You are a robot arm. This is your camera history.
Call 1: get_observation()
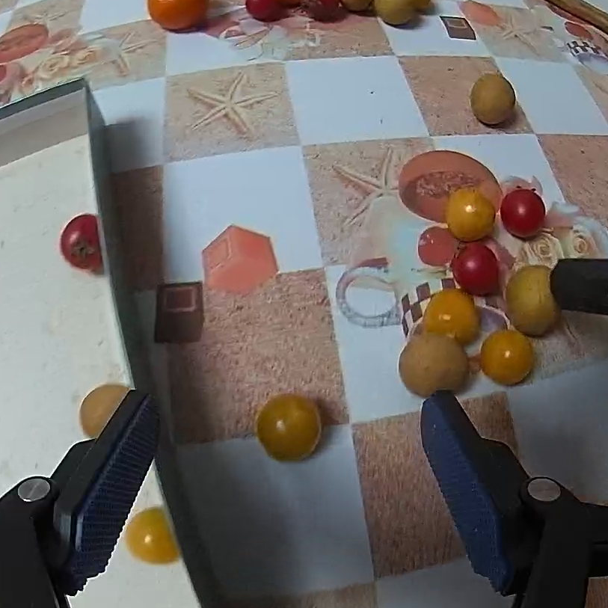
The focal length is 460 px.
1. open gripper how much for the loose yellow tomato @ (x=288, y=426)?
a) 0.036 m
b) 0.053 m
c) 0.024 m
c
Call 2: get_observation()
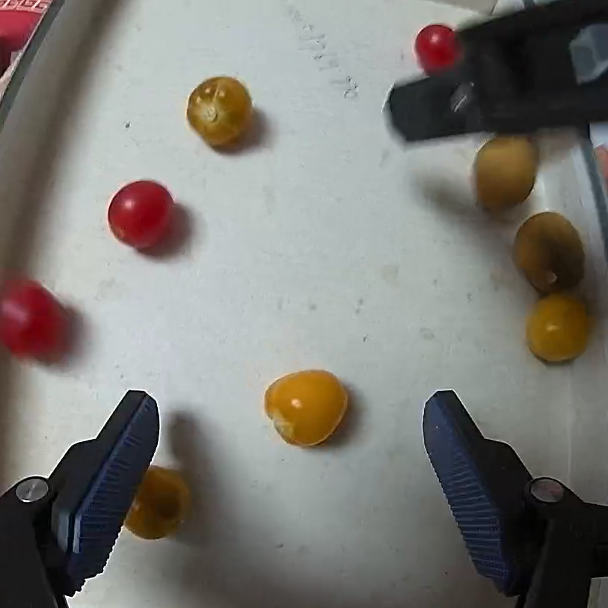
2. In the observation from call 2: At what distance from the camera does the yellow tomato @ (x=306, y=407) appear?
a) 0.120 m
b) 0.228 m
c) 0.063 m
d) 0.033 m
a
